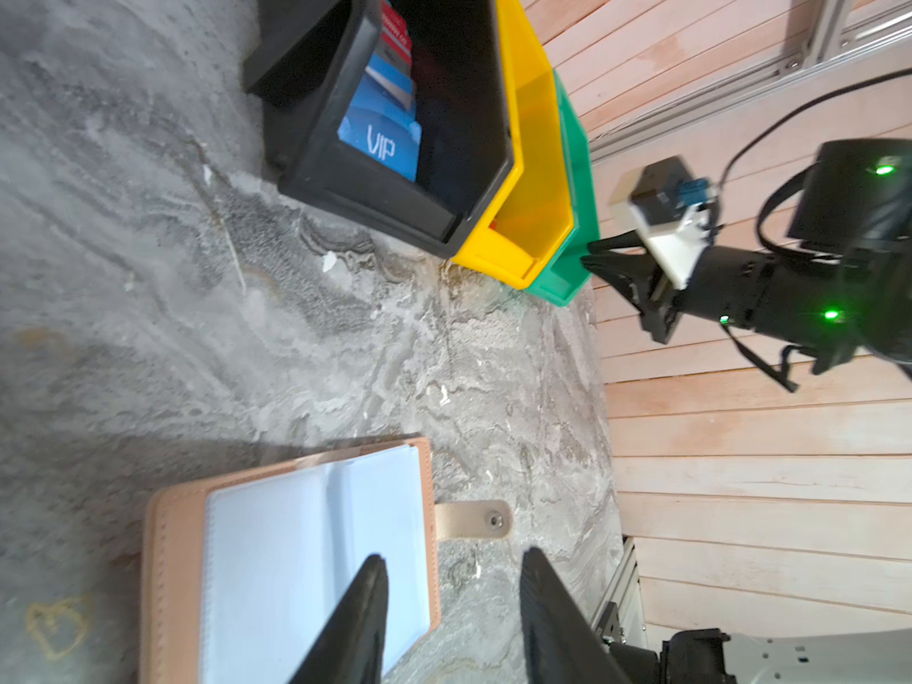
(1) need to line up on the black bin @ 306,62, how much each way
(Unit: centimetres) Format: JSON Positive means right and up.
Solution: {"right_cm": -5.6, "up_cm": 11.6}
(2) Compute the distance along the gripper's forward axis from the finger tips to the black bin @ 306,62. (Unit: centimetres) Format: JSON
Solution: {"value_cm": 12.6}
